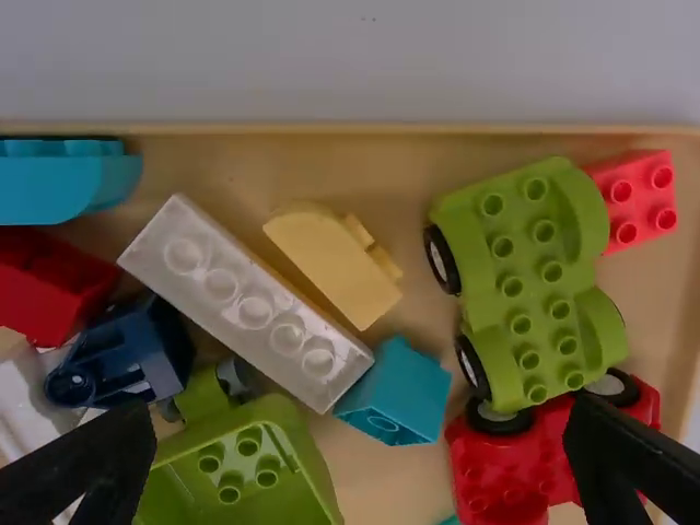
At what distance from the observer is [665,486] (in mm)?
65

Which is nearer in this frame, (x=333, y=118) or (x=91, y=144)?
(x=91, y=144)

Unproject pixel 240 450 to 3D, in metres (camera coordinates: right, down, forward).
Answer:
(-0.046, 0.070, 0.162)

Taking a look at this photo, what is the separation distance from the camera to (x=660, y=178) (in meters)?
0.165

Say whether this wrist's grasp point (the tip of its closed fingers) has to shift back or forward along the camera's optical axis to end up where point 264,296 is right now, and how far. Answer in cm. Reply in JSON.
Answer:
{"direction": "forward", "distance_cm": 6.6}

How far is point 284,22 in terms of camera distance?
0.151 m

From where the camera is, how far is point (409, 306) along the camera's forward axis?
18.5 centimetres

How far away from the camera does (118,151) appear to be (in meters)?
0.144

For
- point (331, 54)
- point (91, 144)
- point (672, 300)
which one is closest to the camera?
point (91, 144)

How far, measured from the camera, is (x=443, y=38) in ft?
0.520

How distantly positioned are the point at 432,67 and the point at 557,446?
0.167 meters

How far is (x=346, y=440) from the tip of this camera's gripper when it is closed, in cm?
11.4

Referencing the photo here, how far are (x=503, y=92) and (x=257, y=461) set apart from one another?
17.3 centimetres

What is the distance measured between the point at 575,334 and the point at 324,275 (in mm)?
104

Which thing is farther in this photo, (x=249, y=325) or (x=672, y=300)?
(x=672, y=300)

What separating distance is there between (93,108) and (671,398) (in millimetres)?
286

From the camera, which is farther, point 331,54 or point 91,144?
point 331,54

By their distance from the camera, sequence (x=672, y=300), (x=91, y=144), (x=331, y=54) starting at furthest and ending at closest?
(x=672, y=300) → (x=331, y=54) → (x=91, y=144)

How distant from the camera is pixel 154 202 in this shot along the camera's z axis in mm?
161

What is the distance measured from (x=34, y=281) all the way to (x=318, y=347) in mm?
97

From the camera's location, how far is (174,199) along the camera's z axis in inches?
5.92

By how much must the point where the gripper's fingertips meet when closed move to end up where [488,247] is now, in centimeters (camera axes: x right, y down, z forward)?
(4.5, -4.1, 5.5)

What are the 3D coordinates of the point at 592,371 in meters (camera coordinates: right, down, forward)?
(0.095, 0.043, 0.173)

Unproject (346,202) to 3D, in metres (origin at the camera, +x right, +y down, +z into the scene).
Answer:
(-0.005, -0.025, 0.169)

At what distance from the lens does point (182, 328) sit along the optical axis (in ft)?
0.550

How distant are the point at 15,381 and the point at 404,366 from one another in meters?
0.132

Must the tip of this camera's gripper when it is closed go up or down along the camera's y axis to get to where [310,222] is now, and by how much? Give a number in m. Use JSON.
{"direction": "up", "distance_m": 0.049}
